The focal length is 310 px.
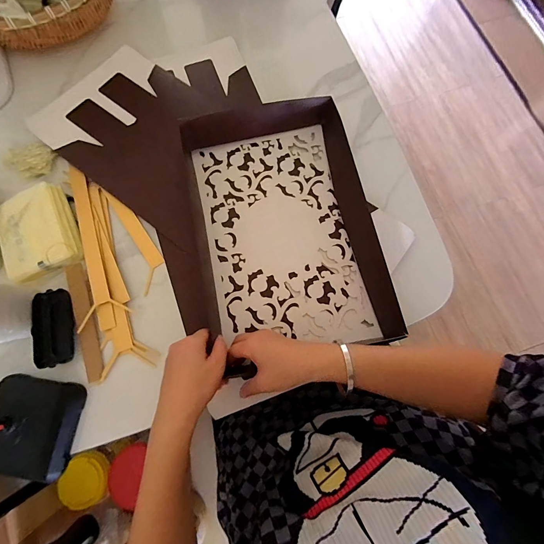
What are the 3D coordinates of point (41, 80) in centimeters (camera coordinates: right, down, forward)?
(-45.9, -38.1, 57.3)

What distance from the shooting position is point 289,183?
52.8cm

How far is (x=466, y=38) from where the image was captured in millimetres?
1544

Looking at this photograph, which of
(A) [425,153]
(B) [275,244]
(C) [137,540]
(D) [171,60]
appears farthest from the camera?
(A) [425,153]

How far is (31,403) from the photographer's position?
0.422 metres

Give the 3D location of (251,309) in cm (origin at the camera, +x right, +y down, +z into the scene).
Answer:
(-3.2, 5.7, 48.2)

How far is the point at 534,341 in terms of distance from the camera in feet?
3.958

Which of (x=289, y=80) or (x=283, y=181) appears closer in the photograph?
(x=283, y=181)

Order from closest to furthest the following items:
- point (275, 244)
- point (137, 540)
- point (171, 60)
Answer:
point (137, 540)
point (275, 244)
point (171, 60)

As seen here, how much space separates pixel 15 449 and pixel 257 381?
0.344 meters

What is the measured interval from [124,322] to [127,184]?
23.8 cm

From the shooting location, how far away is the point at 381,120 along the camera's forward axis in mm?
563

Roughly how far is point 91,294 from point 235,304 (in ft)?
0.732

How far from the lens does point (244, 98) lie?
0.565 m

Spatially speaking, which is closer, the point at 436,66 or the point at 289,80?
the point at 289,80

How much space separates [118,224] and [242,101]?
32.3 centimetres

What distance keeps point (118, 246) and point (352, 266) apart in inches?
15.10

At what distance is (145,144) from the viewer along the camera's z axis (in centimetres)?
53.1

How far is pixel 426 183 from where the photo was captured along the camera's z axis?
1.340 metres

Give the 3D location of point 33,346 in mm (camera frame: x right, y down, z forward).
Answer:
(-347, 106, 439)

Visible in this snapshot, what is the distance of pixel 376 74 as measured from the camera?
1.482 meters

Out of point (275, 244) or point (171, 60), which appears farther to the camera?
point (171, 60)

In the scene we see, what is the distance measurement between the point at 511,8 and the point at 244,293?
225.0 centimetres
